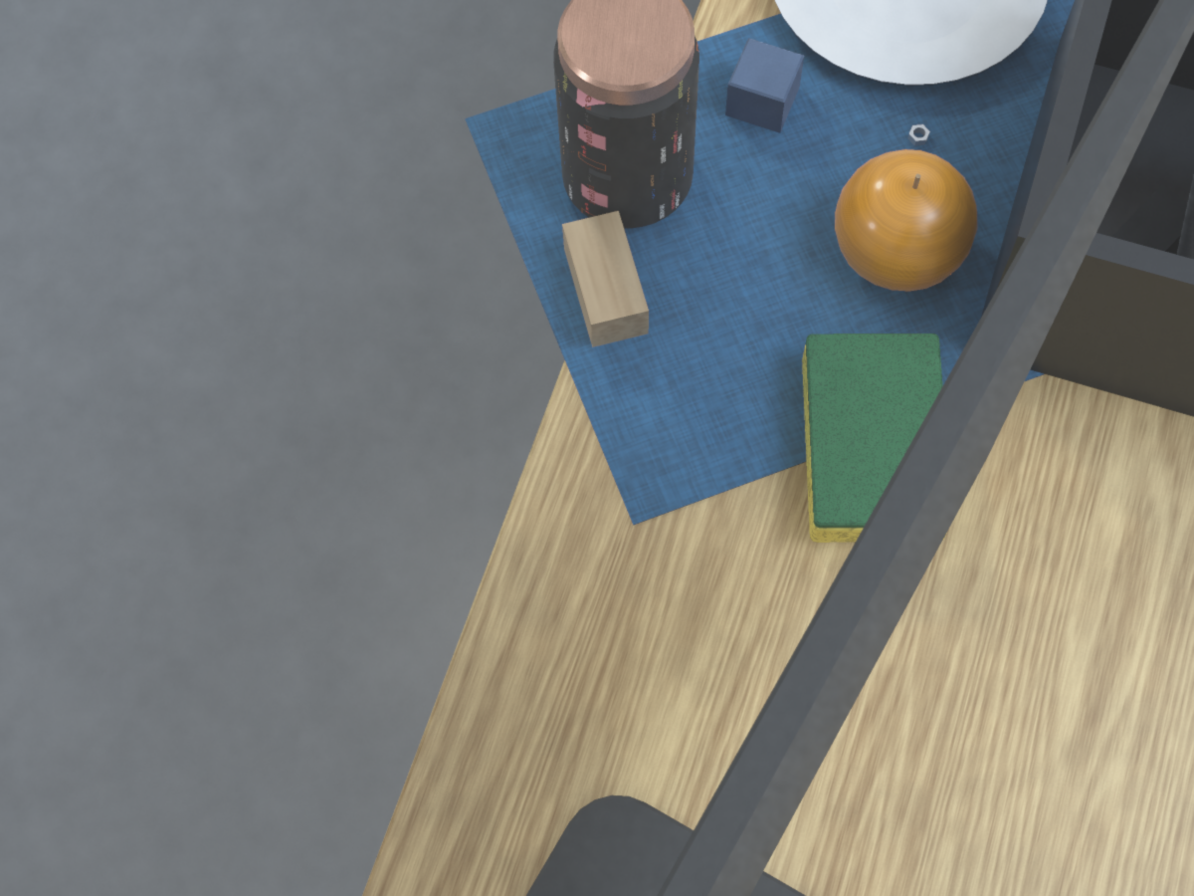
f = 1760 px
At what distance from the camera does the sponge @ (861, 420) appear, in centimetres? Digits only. 85.1
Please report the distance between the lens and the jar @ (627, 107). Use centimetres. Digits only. 82.2
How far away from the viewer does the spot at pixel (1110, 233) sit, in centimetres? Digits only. 91.5
